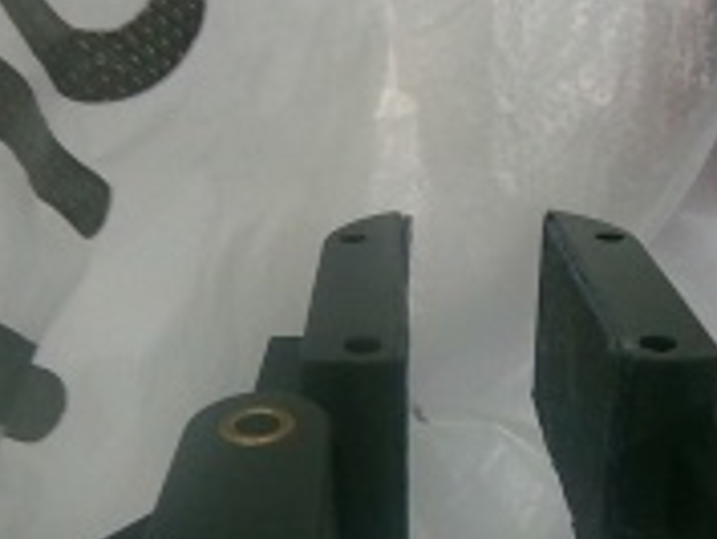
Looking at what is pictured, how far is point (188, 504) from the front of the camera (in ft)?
0.221

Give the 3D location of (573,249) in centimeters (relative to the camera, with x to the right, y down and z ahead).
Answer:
(2.5, -0.2, 10.2)

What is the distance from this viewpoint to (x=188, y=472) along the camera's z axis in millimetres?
71

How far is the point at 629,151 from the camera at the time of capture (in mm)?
147

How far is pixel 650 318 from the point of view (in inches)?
3.37

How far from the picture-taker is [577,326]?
94 mm

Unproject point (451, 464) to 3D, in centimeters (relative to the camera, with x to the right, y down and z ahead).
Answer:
(1.7, 3.6, 15.8)

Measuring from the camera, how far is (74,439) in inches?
6.90

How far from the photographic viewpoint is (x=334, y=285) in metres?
0.099

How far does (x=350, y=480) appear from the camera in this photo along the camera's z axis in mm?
84

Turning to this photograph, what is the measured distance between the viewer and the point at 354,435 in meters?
0.083

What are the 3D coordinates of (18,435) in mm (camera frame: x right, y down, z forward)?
(-67, 33, 176)
